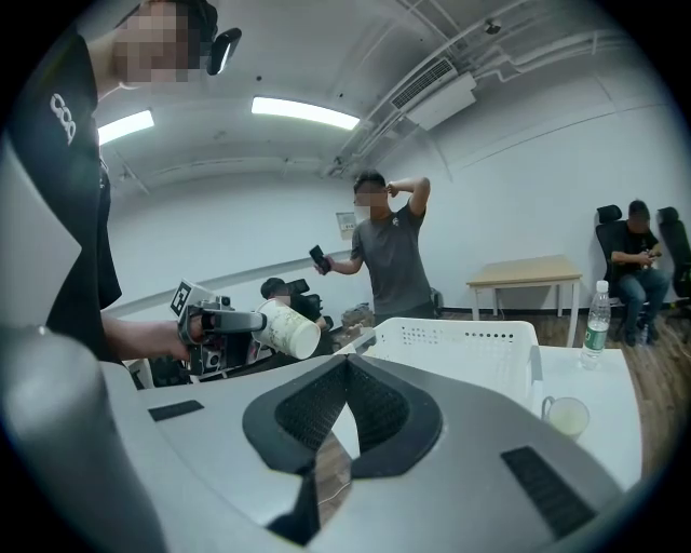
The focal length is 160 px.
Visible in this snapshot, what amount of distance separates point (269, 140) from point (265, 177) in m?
0.663

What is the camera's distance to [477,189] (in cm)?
170.9

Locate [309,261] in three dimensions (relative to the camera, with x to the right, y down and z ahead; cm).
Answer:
(-66.1, -24.4, 284.8)

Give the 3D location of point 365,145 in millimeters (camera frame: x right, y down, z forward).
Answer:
(328, -2265, 2387)

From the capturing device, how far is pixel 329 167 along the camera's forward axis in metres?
2.748

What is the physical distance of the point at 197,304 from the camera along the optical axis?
195 millimetres

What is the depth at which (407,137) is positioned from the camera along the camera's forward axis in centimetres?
223.0

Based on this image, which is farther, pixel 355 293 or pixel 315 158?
pixel 355 293

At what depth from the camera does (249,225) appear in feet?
7.711

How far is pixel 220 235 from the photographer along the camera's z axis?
2.122 meters

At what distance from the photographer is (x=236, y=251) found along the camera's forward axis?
7.367 feet

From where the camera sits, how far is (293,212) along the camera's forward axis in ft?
8.910

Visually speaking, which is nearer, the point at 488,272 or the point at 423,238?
the point at 488,272

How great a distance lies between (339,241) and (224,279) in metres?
2.116

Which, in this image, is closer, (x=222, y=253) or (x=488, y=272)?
(x=488, y=272)

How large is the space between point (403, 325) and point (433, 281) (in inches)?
101.72

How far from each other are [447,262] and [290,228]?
8.741ft

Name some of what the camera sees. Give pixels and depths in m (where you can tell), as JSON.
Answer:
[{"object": "basket", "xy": [463, 349], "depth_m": 0.320}, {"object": "table", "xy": [525, 270]}, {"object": "cup", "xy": [288, 328], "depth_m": 0.191}]
